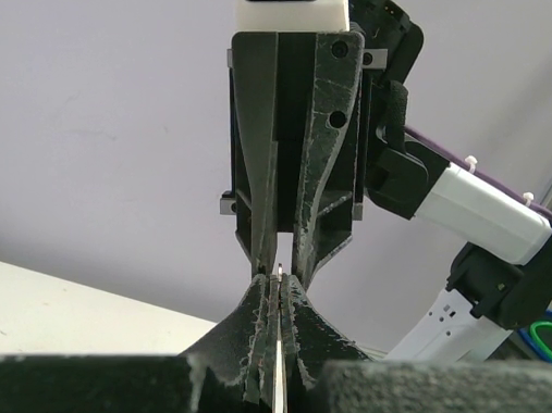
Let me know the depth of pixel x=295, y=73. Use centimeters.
~21.1 centimeters

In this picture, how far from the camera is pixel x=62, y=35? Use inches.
~27.1 inches

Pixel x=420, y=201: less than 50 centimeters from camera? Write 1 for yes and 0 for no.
1

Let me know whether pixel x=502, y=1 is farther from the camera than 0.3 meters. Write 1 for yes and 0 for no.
1

